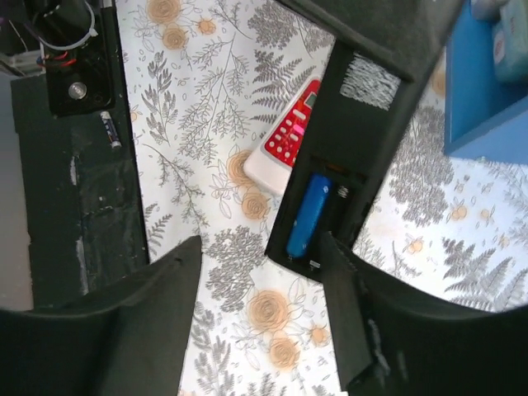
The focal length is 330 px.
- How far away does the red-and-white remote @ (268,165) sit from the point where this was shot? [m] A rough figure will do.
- Somewhere near 0.33 metres.
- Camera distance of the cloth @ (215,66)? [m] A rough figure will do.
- It's 0.36 metres away.
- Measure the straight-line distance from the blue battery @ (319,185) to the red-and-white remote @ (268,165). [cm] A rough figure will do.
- It's about 19 centimetres.
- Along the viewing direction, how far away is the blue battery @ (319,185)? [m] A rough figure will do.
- The camera is 0.14 metres from the blue battery @ (319,185).
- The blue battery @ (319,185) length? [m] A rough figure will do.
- I make the blue battery @ (319,185) about 0.04 metres.
